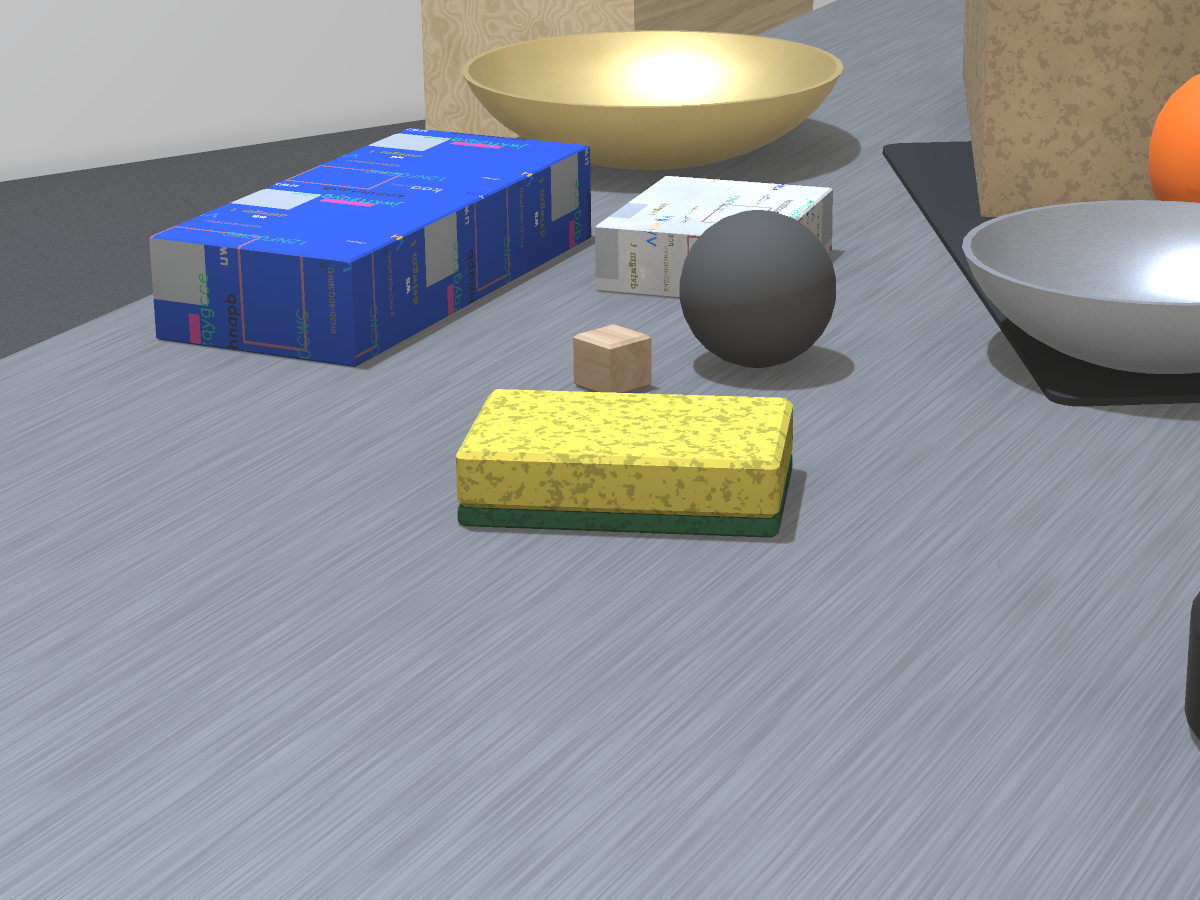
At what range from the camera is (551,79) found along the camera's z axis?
4.482 ft

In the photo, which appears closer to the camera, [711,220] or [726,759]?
[726,759]

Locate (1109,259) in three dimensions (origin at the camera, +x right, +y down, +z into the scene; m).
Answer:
(0.195, -0.073, 1.047)

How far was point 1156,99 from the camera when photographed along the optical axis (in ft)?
3.79

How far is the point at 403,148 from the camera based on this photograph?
1150mm

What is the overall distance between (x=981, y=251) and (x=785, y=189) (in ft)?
0.46

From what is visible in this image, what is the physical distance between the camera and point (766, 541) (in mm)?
830

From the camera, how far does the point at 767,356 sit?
0.97 m

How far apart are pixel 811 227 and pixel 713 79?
0.939 feet

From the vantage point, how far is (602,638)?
0.76 m

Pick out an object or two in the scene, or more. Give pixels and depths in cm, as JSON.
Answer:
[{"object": "ball", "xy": [757, 288], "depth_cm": 95.9}, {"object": "box", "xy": [370, 245], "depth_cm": 100.4}]

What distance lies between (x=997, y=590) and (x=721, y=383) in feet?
0.68

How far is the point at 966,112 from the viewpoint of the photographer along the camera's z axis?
54.62 inches

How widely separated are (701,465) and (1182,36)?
423 mm

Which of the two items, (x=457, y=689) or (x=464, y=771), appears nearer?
(x=464, y=771)

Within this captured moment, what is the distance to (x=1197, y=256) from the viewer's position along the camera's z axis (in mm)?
1043

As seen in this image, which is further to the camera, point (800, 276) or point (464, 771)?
point (800, 276)

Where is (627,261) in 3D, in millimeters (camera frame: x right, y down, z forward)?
(11, -75, 1080)
